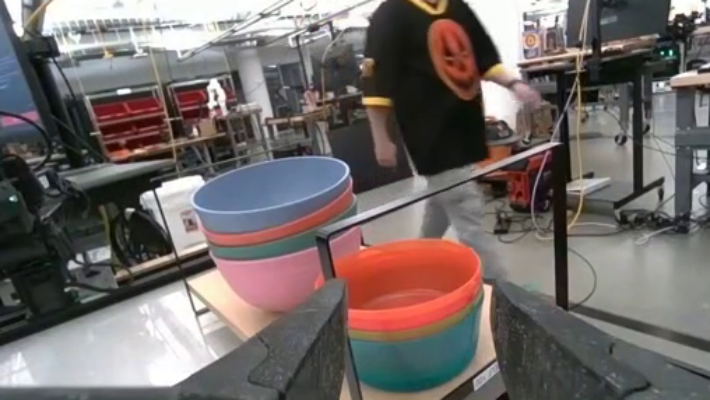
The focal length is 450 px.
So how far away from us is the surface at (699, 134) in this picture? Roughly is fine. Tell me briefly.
228 centimeters from the camera.
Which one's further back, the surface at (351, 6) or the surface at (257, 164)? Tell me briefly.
I think the surface at (351, 6).
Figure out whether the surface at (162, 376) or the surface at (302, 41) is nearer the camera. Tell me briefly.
Closer: the surface at (162, 376)
